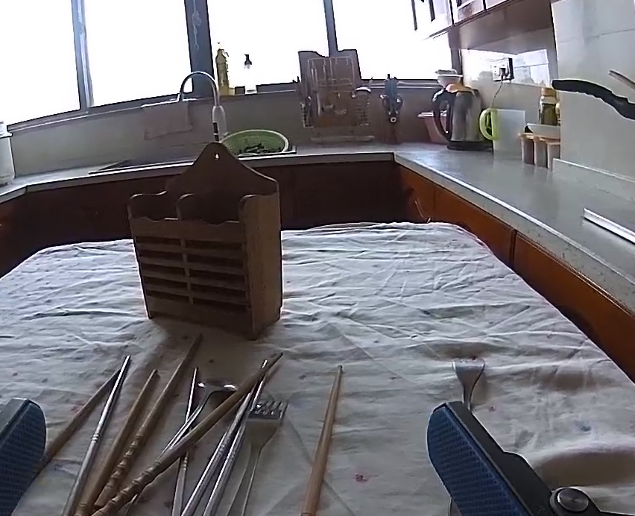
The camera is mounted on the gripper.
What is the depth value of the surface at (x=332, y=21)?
Its depth is about 210 cm.
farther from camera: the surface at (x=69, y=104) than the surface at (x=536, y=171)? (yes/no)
yes
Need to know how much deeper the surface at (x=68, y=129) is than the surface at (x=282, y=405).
Around 170 cm deeper.
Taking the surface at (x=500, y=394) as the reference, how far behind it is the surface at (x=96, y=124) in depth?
The surface at (x=96, y=124) is 169 cm farther back.
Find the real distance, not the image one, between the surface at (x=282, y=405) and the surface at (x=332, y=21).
220 cm
